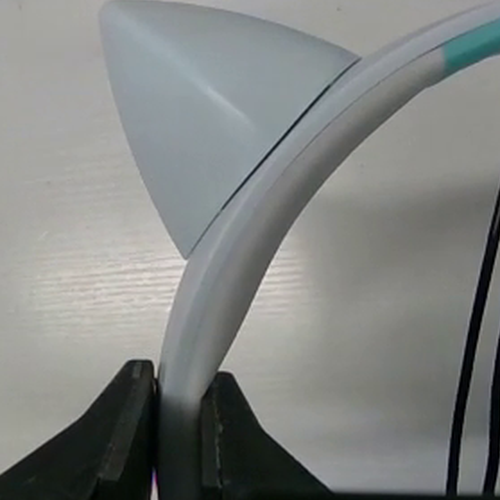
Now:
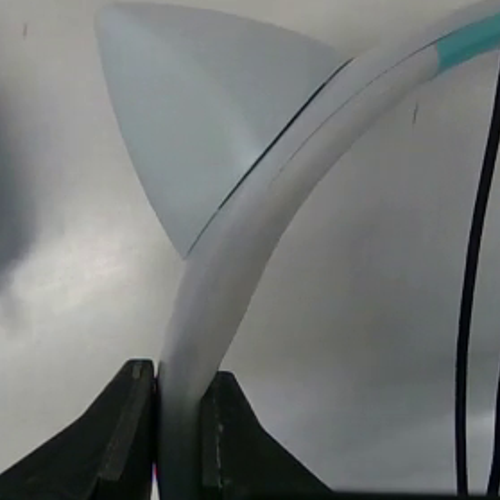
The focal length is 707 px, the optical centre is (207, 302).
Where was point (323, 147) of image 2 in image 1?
moved
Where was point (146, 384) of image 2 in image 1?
on the gripper
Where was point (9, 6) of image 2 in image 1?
out of view
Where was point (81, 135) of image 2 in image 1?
out of view
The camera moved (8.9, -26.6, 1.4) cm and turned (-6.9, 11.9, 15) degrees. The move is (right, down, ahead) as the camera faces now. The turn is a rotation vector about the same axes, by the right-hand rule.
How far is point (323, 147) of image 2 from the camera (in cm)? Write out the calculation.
In image 1: it moved, so can't triangulate
Estimated depth ≈ 12.2 cm
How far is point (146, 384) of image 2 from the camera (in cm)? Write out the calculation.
In image 1: it moves with the camera, so can't triangulate
Estimated depth ≈ 13.1 cm
